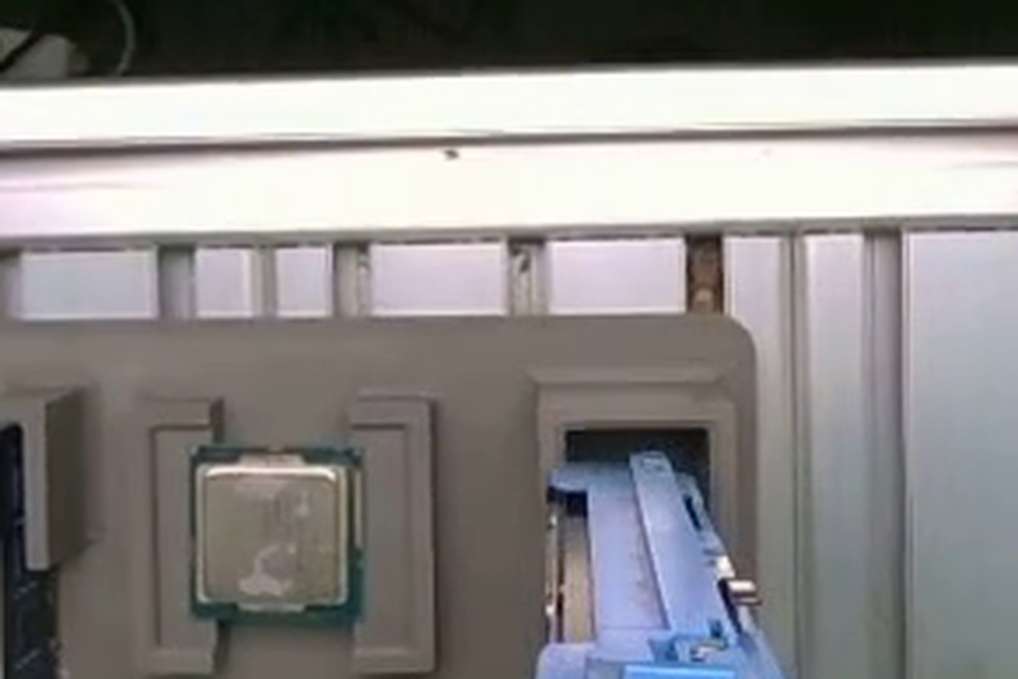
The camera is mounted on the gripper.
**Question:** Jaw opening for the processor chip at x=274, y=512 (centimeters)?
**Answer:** About 3 cm

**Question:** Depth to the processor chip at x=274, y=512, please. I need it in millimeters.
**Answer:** About 294 mm

